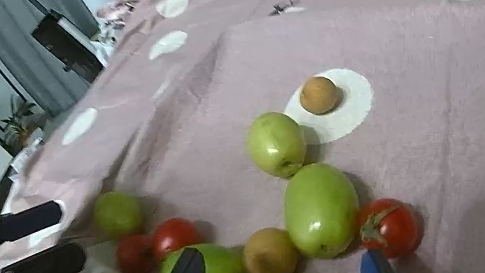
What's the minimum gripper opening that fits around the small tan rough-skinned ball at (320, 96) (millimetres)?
26 millimetres
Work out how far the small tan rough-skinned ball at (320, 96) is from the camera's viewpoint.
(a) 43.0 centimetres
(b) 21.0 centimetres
b
